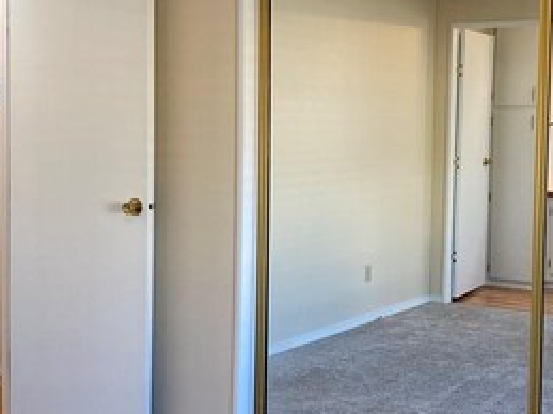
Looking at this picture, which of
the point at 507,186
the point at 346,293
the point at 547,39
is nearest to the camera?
the point at 547,39

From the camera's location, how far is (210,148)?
3.67 m

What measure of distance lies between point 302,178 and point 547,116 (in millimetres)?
1261

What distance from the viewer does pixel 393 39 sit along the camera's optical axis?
411 centimetres

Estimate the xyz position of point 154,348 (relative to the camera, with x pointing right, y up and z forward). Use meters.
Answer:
(-0.47, -0.56, 3.85)

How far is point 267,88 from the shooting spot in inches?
144

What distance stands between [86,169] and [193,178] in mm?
423

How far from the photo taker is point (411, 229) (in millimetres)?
4364

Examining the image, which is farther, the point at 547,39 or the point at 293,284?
the point at 293,284

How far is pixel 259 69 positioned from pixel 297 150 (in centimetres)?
55

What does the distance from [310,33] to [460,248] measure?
115 centimetres

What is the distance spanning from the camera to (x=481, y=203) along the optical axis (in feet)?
13.0

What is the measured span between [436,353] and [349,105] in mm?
1162

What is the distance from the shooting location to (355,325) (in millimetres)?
4428

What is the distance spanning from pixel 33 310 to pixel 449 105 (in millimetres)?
1942

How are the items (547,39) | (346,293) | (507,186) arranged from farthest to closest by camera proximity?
(346,293) > (507,186) > (547,39)

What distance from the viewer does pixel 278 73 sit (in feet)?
12.4

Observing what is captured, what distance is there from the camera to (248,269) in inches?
143

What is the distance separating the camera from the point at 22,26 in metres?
3.92

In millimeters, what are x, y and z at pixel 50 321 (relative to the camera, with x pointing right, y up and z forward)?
(-891, -455, 3963)

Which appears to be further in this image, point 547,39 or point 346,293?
point 346,293

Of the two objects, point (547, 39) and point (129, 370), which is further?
point (129, 370)

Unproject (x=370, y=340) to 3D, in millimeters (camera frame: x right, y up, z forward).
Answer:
(436, -615, 4388)
